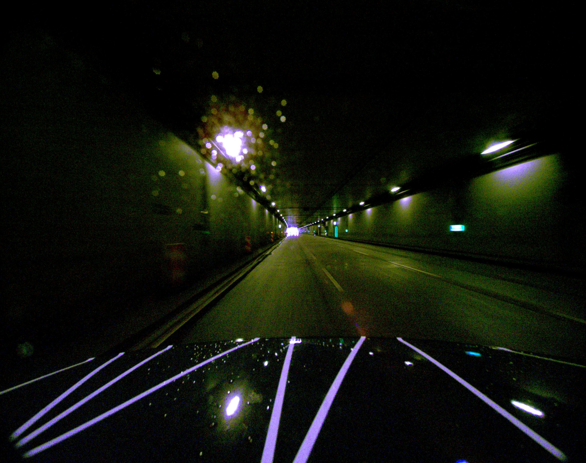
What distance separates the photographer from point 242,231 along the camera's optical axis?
41.9 feet

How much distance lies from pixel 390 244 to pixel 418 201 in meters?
3.97

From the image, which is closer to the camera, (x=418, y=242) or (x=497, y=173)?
(x=497, y=173)

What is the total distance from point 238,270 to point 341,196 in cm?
1669

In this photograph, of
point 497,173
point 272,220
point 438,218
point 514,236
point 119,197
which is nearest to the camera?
point 119,197

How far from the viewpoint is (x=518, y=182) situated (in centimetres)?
845

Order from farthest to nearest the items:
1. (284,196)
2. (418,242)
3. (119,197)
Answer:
1. (284,196)
2. (418,242)
3. (119,197)

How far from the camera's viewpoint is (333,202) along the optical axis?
89.8ft

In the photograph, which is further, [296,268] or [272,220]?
[272,220]

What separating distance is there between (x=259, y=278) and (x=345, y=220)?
3247 cm

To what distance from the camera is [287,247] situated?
20805mm

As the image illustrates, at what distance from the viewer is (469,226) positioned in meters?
10.9

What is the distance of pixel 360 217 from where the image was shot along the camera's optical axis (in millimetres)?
29110

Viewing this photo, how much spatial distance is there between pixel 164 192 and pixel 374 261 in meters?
8.68

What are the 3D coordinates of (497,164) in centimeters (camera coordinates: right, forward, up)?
(921, 933, 313)

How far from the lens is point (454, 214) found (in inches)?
469

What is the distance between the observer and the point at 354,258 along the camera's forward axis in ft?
36.2

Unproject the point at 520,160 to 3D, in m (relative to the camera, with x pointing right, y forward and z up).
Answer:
(9.22, 8.38, 2.98)

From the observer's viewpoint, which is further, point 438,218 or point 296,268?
point 438,218

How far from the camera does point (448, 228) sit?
40.7 ft

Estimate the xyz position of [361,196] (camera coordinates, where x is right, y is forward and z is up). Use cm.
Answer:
(745, 2292, 413)

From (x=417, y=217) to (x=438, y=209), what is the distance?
2.39 m

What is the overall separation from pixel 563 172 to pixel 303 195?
1616cm
